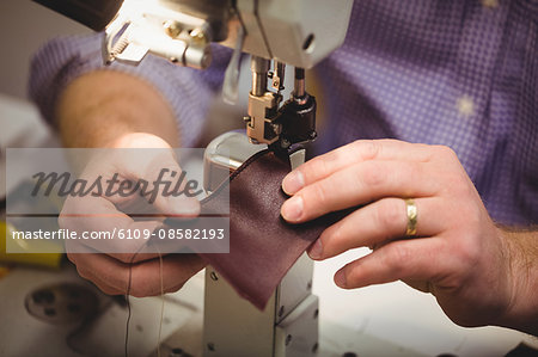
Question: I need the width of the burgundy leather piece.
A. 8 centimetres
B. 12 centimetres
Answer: A. 8 centimetres

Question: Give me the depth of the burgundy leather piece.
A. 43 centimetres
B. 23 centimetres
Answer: A. 43 centimetres

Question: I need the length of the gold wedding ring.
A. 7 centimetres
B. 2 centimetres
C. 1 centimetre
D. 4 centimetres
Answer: B. 2 centimetres

